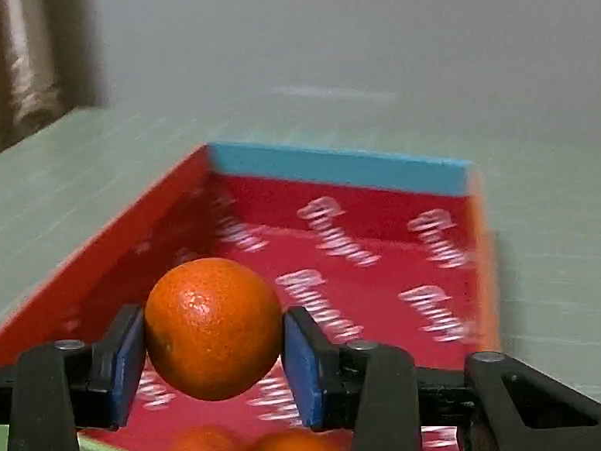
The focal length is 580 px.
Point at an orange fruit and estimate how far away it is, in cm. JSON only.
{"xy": [213, 318], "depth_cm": 13.7}
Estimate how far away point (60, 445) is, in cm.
7.0
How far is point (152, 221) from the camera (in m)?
0.311
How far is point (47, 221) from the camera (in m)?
0.418
